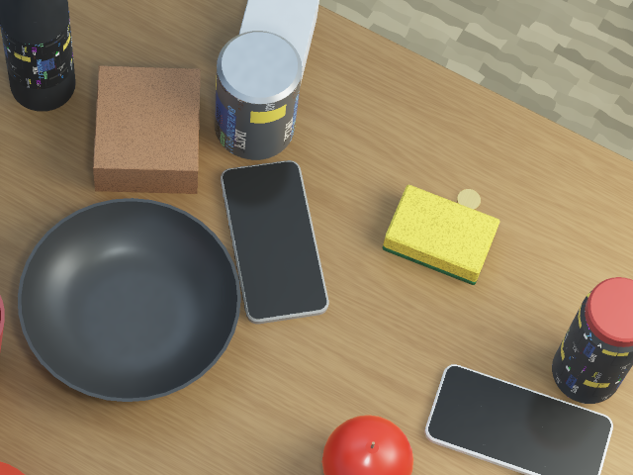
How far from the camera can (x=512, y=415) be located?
1503mm

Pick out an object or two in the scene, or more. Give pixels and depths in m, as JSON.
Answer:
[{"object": "box", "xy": [146, 130], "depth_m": 1.554}, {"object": "phone", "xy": [274, 241], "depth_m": 1.557}]

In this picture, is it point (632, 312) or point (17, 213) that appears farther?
point (17, 213)

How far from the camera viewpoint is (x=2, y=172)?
5.171 feet

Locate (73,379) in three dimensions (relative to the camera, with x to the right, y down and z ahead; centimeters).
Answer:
(-20.3, 11.9, 146.7)

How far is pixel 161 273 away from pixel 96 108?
0.523 feet

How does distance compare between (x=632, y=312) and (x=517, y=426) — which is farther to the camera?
(x=517, y=426)

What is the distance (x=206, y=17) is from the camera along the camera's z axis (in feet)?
5.456

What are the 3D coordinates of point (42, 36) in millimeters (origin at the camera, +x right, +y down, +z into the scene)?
(-233, -171, 1493)

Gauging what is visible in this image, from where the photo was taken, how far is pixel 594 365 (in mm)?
1442

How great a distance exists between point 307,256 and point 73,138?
0.242m

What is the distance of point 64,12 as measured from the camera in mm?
1493

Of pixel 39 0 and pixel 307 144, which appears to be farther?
pixel 307 144

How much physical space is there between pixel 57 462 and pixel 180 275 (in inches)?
7.74

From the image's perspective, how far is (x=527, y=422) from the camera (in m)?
1.501

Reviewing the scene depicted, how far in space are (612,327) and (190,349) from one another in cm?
36.1

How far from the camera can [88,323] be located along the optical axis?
4.970 ft

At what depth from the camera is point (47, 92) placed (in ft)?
5.177
